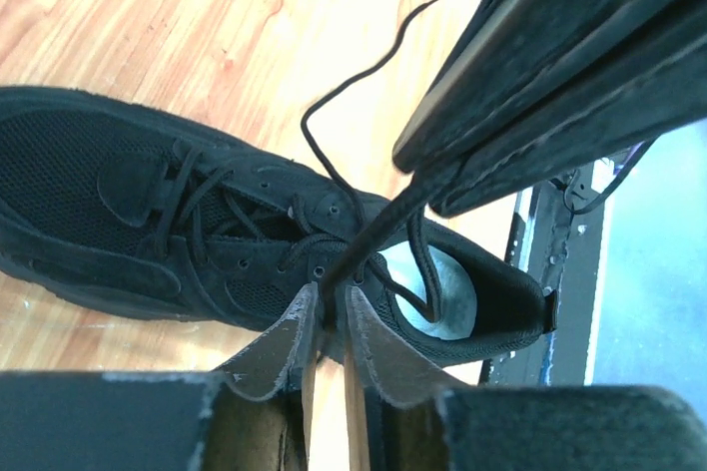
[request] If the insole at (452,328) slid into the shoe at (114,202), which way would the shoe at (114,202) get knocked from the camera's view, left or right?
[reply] left
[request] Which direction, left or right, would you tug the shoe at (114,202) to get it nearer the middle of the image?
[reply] right
